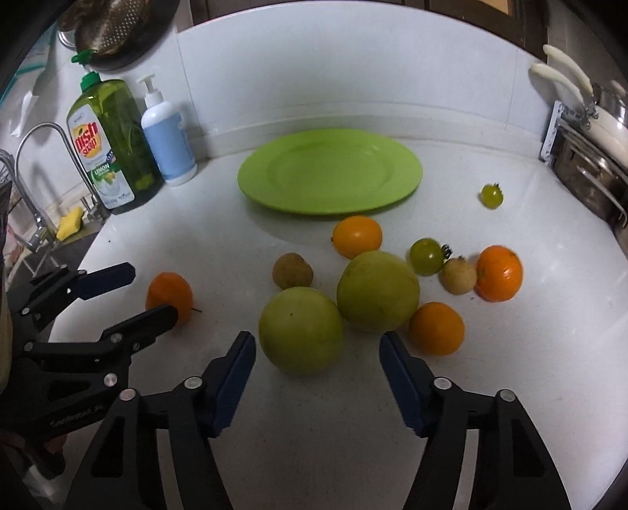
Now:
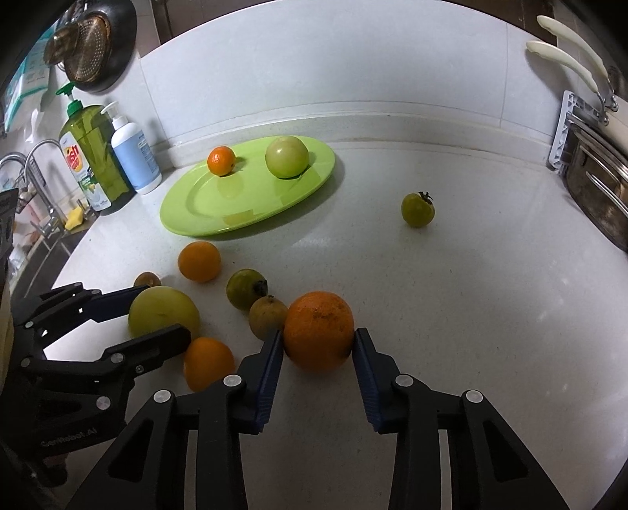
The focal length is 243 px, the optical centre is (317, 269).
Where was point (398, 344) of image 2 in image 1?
hidden
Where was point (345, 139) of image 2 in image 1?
[393, 136]
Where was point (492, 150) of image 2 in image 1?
[500, 147]
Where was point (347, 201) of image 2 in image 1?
[436, 188]
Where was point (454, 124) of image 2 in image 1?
[475, 127]
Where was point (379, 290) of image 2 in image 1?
hidden
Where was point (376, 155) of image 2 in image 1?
[428, 152]
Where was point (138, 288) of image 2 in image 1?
moved
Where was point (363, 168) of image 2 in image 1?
[426, 161]
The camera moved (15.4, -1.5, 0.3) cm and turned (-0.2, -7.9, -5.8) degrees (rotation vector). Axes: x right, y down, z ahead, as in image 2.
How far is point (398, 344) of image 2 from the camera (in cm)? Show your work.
Match in image 1: hidden, so can't triangulate
Estimated depth ≈ 13.3 cm
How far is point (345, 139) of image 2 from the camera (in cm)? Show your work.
Match in image 1: (393, 136)
Lens distortion: too large to triangulate
Estimated depth ≈ 32.3 cm
